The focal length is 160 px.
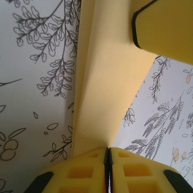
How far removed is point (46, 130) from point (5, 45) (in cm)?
3.8

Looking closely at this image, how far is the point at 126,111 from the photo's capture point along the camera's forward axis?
0.10 metres

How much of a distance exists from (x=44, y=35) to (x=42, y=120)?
36 mm

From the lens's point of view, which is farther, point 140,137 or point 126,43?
point 140,137

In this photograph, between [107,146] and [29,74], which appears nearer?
[29,74]

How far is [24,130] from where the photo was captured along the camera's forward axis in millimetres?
67

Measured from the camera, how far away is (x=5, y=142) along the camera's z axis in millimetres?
64

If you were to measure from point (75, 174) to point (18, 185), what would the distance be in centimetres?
2.4

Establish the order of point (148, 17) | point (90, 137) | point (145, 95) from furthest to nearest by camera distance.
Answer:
point (145, 95)
point (90, 137)
point (148, 17)

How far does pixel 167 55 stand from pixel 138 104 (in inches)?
1.98

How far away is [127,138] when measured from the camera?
10.5 cm

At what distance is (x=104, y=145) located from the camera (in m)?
0.09

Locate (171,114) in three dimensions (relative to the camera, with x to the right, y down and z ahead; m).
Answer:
(0.066, 0.016, 0.135)

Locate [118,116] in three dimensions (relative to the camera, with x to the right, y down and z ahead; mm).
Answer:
(13, 12, 95)

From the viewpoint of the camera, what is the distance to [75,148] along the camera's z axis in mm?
81

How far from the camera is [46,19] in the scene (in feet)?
0.22

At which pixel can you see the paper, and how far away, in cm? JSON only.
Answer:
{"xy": [107, 88], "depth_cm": 8.3}

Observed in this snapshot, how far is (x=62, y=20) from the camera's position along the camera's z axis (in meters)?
0.07
